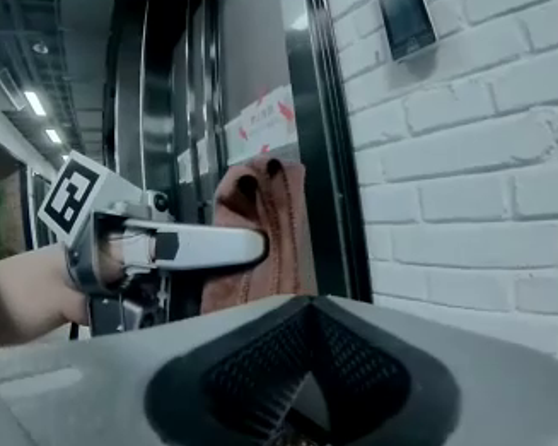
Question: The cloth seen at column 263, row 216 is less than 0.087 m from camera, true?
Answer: nope

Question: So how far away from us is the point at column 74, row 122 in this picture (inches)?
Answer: 146.5 in

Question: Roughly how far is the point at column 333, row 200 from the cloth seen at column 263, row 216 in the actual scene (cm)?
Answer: 25.8 cm

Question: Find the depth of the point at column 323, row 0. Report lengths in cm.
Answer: 37.2 cm

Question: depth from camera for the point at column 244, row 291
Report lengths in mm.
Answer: 187 mm

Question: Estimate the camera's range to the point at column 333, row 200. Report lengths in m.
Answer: 0.424 m

